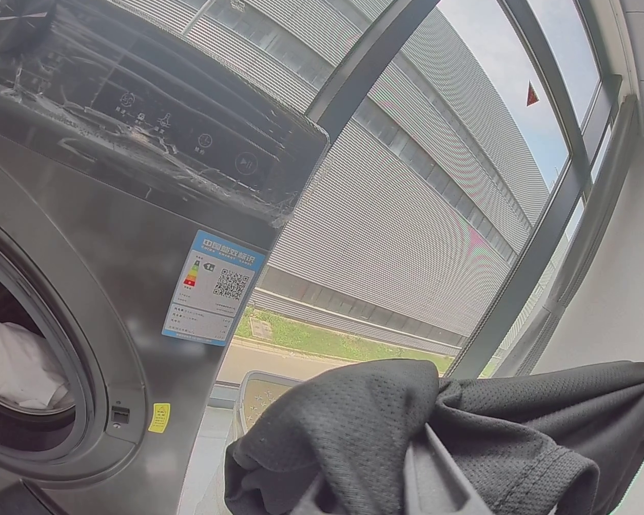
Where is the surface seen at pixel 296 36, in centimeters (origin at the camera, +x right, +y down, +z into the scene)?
(-9.5, -57.9, 60.1)

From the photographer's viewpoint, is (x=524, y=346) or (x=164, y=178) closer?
(x=164, y=178)

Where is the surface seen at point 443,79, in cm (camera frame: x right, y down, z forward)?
(40.2, -65.5, 79.5)

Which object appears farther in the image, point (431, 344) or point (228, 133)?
point (431, 344)

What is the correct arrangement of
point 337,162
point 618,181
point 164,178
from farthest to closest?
point 618,181, point 337,162, point 164,178

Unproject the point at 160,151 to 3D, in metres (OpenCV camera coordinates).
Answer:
(-0.117, -0.075, 0.176)

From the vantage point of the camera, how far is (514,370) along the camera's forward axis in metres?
1.430

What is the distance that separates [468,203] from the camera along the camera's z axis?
1.029 meters

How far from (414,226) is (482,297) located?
0.716 meters

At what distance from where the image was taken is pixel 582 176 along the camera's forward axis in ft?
3.984

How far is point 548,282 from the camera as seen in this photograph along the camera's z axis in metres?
1.394

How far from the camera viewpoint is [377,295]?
0.996 m

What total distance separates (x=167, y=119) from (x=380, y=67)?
2.257 feet

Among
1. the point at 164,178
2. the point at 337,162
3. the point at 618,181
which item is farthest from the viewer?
the point at 618,181

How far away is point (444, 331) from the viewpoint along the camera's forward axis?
1241 mm

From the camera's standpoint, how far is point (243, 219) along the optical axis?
0.227 m

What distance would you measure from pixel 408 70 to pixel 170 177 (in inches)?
34.15

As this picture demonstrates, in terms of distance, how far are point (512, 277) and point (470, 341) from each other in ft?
1.517

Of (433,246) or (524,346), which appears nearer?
(433,246)

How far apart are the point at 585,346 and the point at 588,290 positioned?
0.433m

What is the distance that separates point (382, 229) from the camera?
90.6 centimetres

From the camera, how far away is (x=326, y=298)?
2.996ft

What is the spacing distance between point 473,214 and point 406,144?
492 mm
